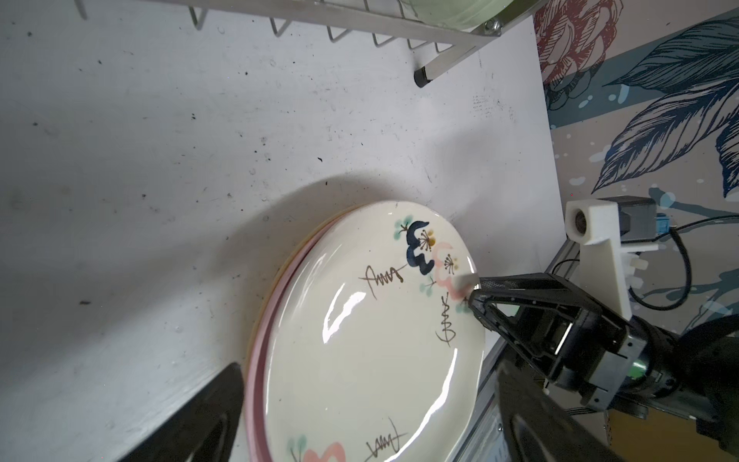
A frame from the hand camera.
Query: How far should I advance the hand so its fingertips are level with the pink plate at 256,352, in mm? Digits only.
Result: 28
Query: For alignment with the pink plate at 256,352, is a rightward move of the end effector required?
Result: No
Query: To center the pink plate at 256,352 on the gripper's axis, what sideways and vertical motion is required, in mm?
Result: left: 54; down: 22
